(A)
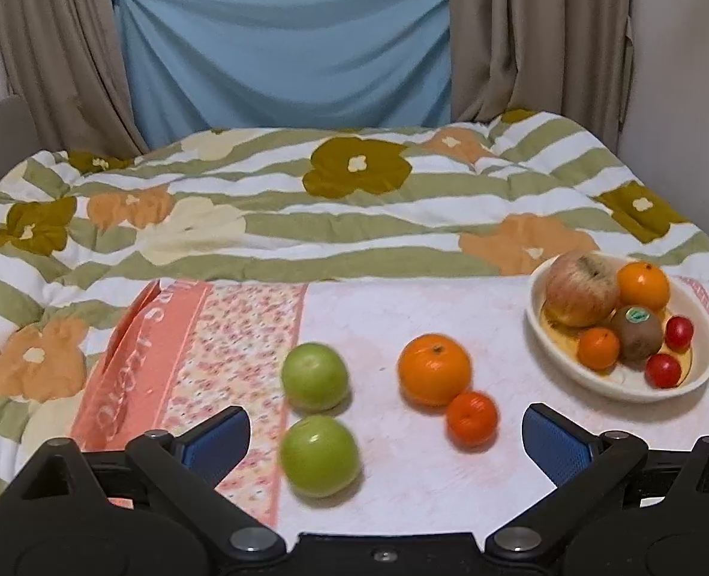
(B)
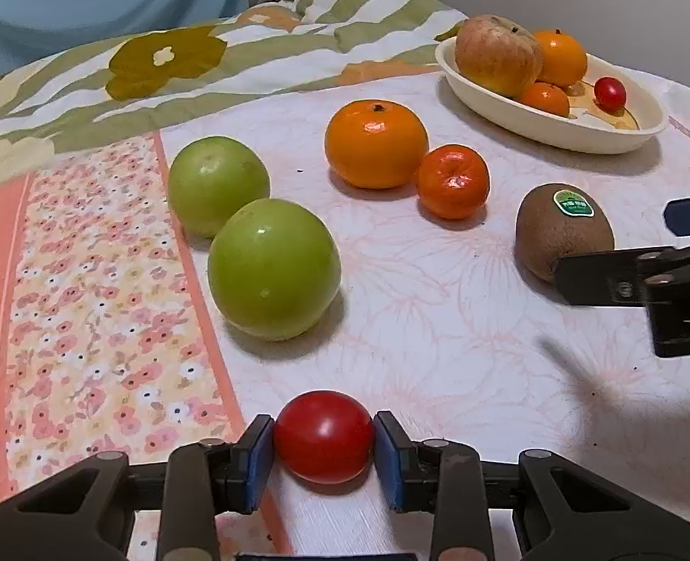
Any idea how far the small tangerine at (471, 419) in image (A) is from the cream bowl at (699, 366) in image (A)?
Roughly 23.2 cm.
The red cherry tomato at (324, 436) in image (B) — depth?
Somewhere near 13.3 cm.
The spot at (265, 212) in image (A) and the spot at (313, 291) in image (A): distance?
Around 52.2 cm.
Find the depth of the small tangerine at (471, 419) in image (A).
The small tangerine at (471, 419) in image (A) sits about 29.3 cm away.
